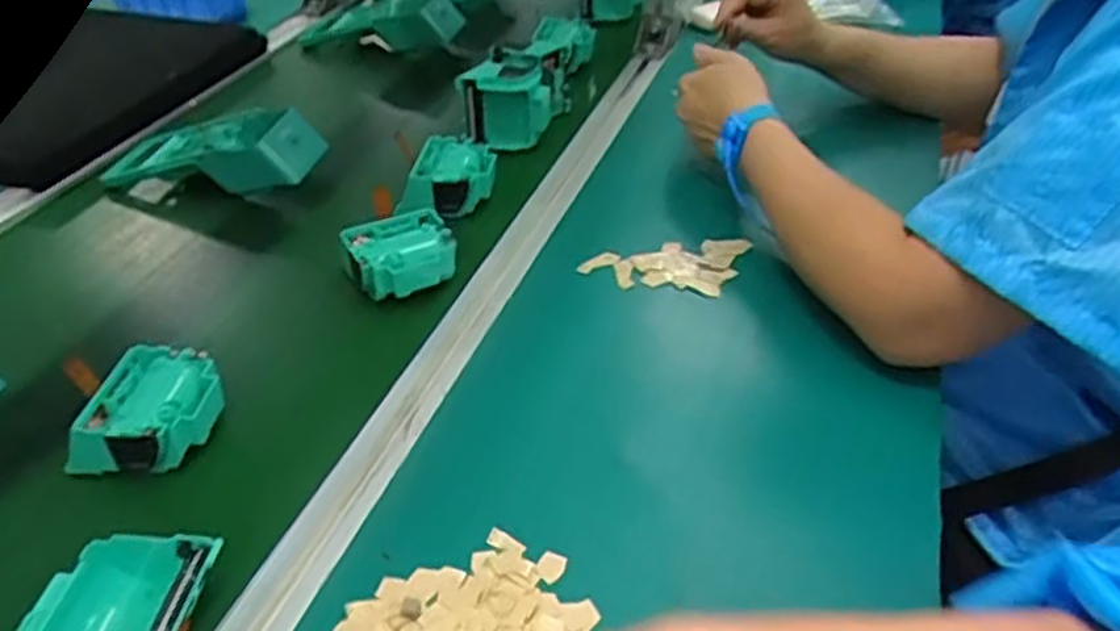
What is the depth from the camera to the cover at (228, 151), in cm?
77.0
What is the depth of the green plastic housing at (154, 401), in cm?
51.0
